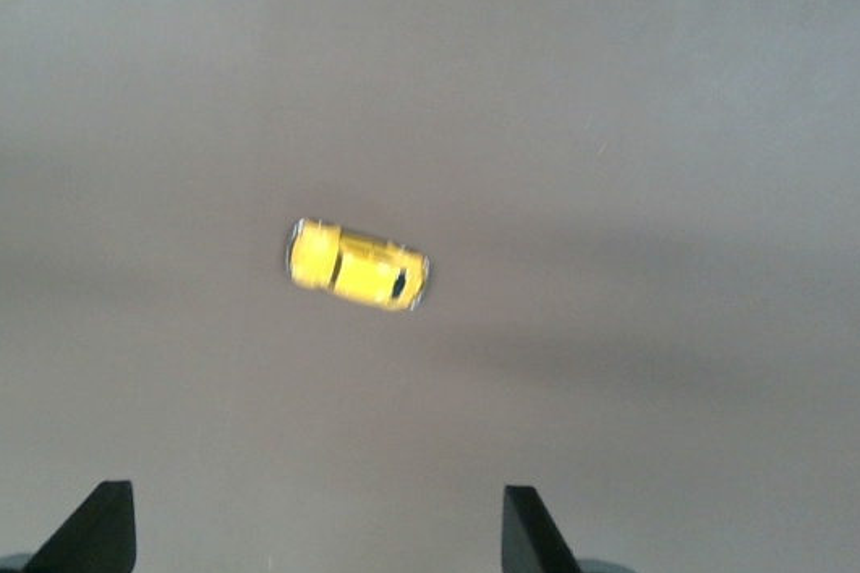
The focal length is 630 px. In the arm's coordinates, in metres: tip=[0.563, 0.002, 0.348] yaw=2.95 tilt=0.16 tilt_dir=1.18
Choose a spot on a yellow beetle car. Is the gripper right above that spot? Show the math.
Yellow beetle car: at (349, 264)
Spot straight below the gripper: (361, 227)
Error right in the image ≈ -0.008 m
Error up in the image ≈ -0.022 m
Image right, in the arm's axes = (cos(yaw), sin(yaw)) = (cos(2.95), sin(2.95)) = (-0.982, 0.190)
Image up, in the arm's axes = (-sin(yaw), cos(yaw)) = (-0.190, -0.982)
Move = error right × image right + error up × image up = -0.008 × (-0.982, 0.190) + (-0.022) × (-0.190, -0.982) = (0.012, 0.020) m
Goal = tip + move = (0.563, 0.002) + (0.012, 0.020) = (0.575, 0.022) m
Length of the move = √(0.012² + 0.020²) = 0.023 m
Lined up (within 0.02 m)? 0.023 ≥ 0.02, so no
